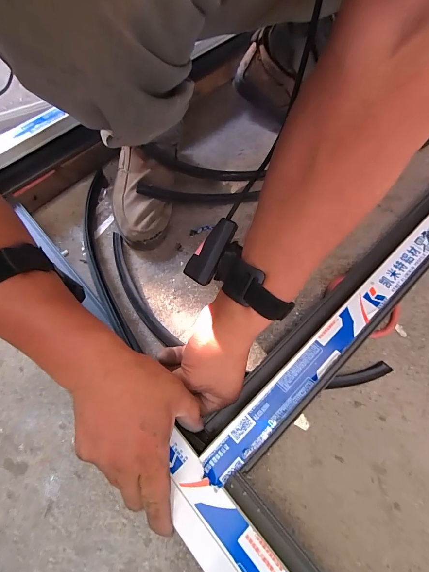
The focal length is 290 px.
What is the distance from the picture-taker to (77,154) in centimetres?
49.7

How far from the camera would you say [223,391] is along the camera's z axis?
279 millimetres

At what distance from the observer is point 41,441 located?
352mm

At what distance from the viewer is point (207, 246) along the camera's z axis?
0.950 ft

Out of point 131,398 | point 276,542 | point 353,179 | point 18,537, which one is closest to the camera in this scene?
point 353,179

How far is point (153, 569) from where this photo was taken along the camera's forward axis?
304 mm

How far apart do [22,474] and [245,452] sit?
28.5cm

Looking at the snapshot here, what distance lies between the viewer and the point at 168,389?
25.0 centimetres

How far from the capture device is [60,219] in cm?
50.5

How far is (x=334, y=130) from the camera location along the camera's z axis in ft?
0.66

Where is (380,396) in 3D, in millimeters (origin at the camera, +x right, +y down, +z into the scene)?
(210, 141, 393)

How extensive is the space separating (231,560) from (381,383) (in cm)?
27.5

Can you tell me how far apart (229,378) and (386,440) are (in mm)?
238

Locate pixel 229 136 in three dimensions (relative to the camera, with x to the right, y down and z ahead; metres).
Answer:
(0.028, -0.312, 0.597)

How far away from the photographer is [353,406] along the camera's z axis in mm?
385

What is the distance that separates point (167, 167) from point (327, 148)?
325 mm

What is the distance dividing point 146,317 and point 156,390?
181 millimetres

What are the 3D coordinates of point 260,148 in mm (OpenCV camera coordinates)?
(92, -288, 606)

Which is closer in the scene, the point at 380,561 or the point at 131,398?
the point at 131,398

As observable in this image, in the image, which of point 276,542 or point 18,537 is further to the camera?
point 18,537

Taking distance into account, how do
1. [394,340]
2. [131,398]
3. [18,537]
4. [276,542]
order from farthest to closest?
[394,340]
[18,537]
[276,542]
[131,398]

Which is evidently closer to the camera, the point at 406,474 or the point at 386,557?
the point at 386,557

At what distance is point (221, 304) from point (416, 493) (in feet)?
1.03
